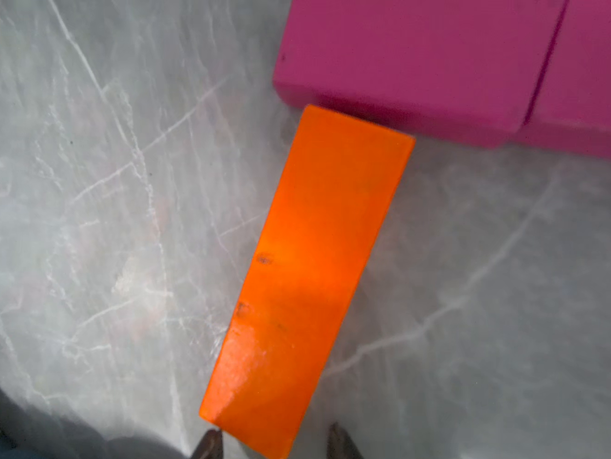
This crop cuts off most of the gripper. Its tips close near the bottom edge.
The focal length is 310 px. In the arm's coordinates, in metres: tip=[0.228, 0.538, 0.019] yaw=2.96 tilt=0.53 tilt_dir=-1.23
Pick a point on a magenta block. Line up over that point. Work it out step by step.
Magenta block: at (432, 68)
Where the gripper would land: (264, 448)
Gap right in the image: about 0.043 m
Gap up in the image: about 0.094 m
Image right, in the arm's axes = (cos(yaw), sin(yaw)) = (cos(2.96), sin(2.96)) = (-0.984, 0.181)
Image up, in the arm's axes = (-sin(yaw), cos(yaw)) = (-0.181, -0.984)
Move = gap right * image right + gap up * image up = 0.043 * (-0.984, 0.181) + 0.094 * (-0.181, -0.984) = (-0.059, -0.085) m
Goal = tip + move = (0.228, 0.538) + (-0.059, -0.085) = (0.169, 0.453) m
Distance to move = sqrt((-0.059)^2 + (-0.085)^2) = 0.103 m
Lined up before moving (within 0.02 m)? 0.103 >= 0.02, so no
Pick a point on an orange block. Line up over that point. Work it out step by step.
Orange block: at (349, 156)
Where the gripper would land: (264, 448)
Gap right in the image: about 0.024 m
Gap up in the image: about 0.078 m
Image right, in the arm's axes = (cos(yaw), sin(yaw)) = (cos(2.96), sin(2.96)) = (-0.984, 0.181)
Image up, in the arm's axes = (-sin(yaw), cos(yaw)) = (-0.181, -0.984)
Move = gap right * image right + gap up * image up = 0.024 * (-0.984, 0.181) + 0.078 * (-0.181, -0.984) = (-0.038, -0.072) m
Goal = tip + move = (0.228, 0.538) + (-0.038, -0.072) = (0.190, 0.466) m
Distance to move = sqrt((-0.038)^2 + (-0.072)^2) = 0.081 m
Lined up before moving (within 0.02 m)? 0.081 >= 0.02, so no
